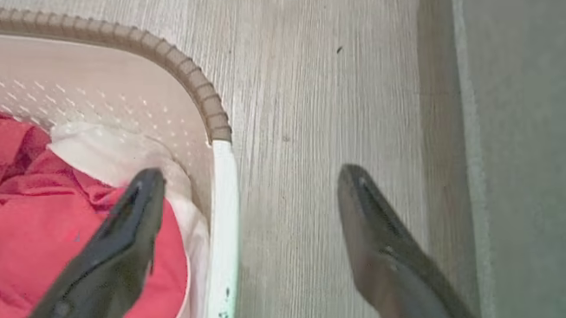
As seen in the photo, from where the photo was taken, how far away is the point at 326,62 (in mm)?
390

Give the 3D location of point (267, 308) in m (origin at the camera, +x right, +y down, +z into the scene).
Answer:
(-0.012, 0.109, 0.326)

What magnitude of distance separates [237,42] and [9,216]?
0.24 metres

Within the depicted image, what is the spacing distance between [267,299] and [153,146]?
14.2cm

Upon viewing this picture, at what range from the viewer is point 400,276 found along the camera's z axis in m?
0.07

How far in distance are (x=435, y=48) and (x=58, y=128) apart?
0.33 metres

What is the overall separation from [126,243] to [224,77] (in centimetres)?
31.1

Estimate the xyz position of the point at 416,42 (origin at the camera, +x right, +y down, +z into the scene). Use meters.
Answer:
(0.125, -0.110, 0.400)

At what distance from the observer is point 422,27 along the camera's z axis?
15.94 inches

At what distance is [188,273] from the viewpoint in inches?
10.53

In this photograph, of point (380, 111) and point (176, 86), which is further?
point (380, 111)

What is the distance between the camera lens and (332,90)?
1.254 feet

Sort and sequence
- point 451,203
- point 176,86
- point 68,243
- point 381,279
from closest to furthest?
point 381,279
point 176,86
point 68,243
point 451,203

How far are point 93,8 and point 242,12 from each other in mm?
151

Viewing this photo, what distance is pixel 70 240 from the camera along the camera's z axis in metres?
0.27

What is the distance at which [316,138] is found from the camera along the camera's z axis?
0.37 meters

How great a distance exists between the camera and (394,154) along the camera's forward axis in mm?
367

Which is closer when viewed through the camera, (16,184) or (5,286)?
(5,286)

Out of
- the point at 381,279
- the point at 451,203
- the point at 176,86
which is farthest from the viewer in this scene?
the point at 451,203

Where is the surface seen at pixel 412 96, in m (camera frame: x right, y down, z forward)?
(0.114, -0.056, 0.383)

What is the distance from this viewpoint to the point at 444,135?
1.225 feet

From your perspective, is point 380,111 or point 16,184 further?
point 380,111

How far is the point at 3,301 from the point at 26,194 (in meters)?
0.08
